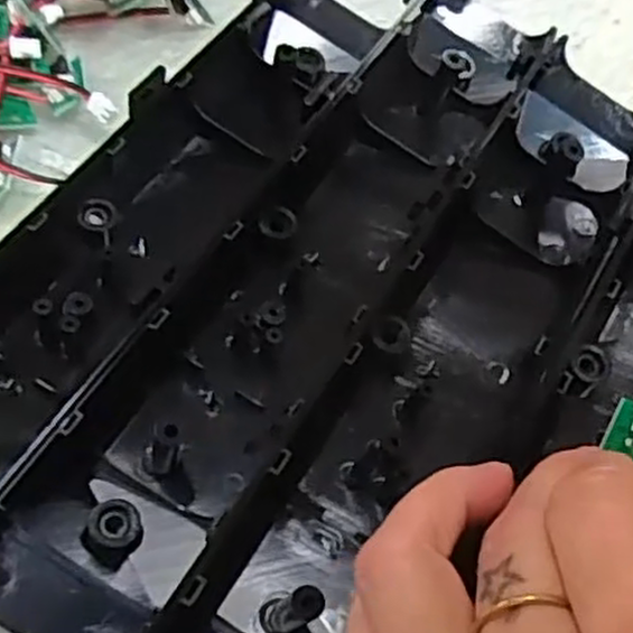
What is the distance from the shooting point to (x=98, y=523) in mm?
209

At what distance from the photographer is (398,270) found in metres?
0.264

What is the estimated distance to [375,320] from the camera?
239mm

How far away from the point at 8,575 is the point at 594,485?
13.8 cm

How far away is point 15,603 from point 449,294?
0.150m

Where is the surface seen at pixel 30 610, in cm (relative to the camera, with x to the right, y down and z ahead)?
(-6.8, 7.0, 19.4)

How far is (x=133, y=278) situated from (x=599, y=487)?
17.0 cm

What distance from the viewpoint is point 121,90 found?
328 mm

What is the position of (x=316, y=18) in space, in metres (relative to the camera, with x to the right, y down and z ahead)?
(0.001, -0.113, 0.329)

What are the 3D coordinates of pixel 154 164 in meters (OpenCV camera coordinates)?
(-0.056, -0.052, 0.296)

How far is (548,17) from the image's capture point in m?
0.353

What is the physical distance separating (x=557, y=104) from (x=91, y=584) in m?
0.221

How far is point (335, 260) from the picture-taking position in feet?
0.877

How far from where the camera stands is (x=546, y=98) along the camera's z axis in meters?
0.298

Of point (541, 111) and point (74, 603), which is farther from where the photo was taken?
point (541, 111)

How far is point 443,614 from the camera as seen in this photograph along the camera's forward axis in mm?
142

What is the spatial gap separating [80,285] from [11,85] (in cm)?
8.8

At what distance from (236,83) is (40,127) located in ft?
0.238

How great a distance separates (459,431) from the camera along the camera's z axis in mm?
230
